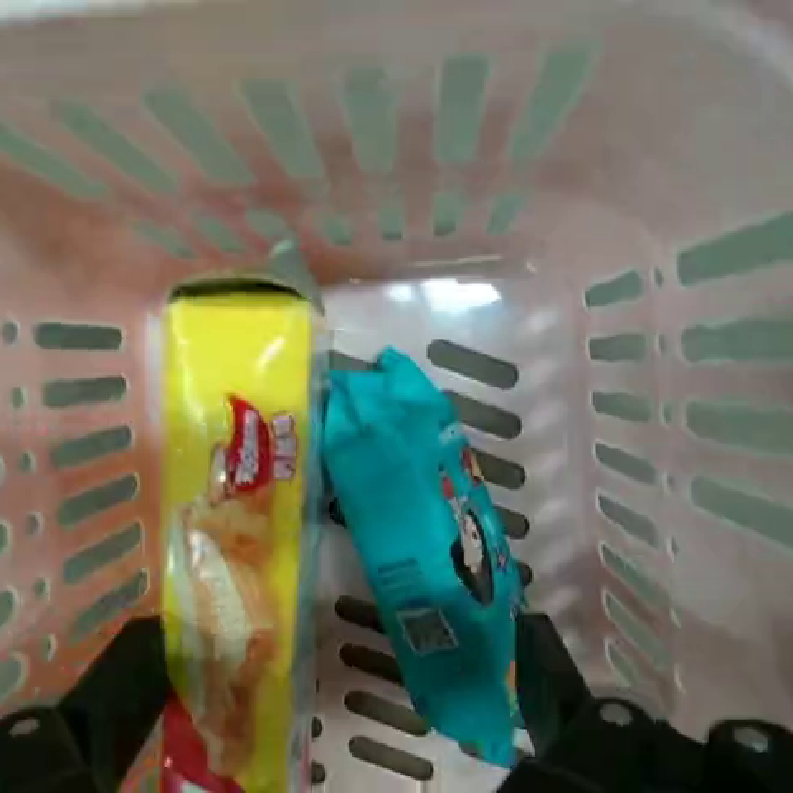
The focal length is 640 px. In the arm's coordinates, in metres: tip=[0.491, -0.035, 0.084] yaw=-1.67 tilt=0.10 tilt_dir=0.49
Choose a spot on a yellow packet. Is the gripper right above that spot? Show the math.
Yellow packet: pixel (240, 546)
Going straight down, the gripper lands at: (359, 574)
Offset right in the image ≈ -0.021 m
Offset up in the image ≈ 0.024 m
Image right, in the arm's axes = (cos(yaw), sin(yaw)) = (cos(-1.67), sin(-1.67)) = (-0.099, -0.995)
Image up, in the arm's axes = (-sin(yaw), cos(yaw)) = (0.995, -0.099)
Move = offset right * image right + offset up * image up = -0.021 * (-0.099, -0.995) + 0.024 * (0.995, -0.099) = (0.026, 0.019) m
Target = tip + move = (0.491, -0.035) + (0.026, 0.019) = (0.517, -0.016) m
Distance to move = sqrt(0.026^2 + 0.019^2) = 0.032 m
Lined up (within 0.02 m)? 0.032 >= 0.02, so no
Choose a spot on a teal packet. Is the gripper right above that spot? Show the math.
Teal packet: pixel (427, 546)
Going straight down, the gripper lands at: (359, 574)
Offset right in the image ≈ 0.020 m
Offset up in the image ≈ 0.011 m
Image right, in the arm's axes = (cos(yaw), sin(yaw)) = (cos(-1.67), sin(-1.67)) = (-0.099, -0.995)
Image up, in the arm's axes = (-sin(yaw), cos(yaw)) = (0.995, -0.099)
Move = offset right * image right + offset up * image up = 0.020 * (-0.099, -0.995) + 0.011 * (0.995, -0.099) = (0.009, -0.021) m
Target = tip + move = (0.491, -0.035) + (0.009, -0.021) = (0.500, -0.056) m
Distance to move = sqrt(0.009^2 + (-0.021)^2) = 0.023 m
Lined up (within 0.02 m)? 0.023 >= 0.02, so no
